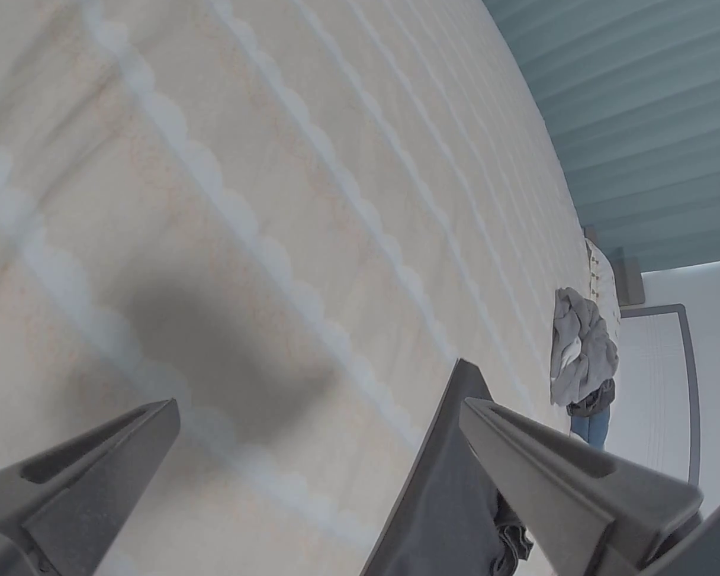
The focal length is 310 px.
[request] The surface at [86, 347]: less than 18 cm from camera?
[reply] Yes.
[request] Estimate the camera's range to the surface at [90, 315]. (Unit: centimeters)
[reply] Around 8.5 cm.
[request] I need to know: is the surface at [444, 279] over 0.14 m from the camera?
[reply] Yes.
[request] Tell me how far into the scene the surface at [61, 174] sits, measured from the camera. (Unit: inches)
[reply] Around 3.0 in.
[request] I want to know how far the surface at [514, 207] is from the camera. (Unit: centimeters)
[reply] Around 44.2 cm.
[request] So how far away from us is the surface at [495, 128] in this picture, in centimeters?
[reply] Around 44.2 cm.
